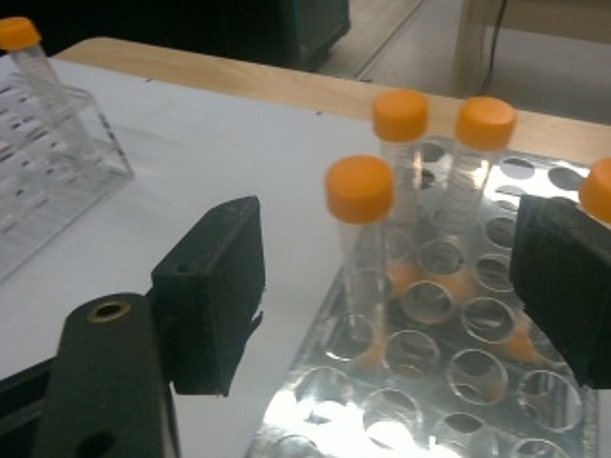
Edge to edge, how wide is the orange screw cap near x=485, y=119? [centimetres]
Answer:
The real-world width of the orange screw cap near x=485, y=119 is close to 2.0 cm.
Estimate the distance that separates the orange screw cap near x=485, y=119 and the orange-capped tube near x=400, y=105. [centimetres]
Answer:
In the real scene, the orange screw cap near x=485, y=119 and the orange-capped tube near x=400, y=105 are separated by 3.1 cm, point to point.
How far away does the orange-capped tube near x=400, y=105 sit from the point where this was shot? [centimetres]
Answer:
The range from the camera to the orange-capped tube near x=400, y=105 is 15.0 cm.
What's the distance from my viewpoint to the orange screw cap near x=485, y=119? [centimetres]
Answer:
The distance from the camera to the orange screw cap near x=485, y=119 is 14.5 cm.
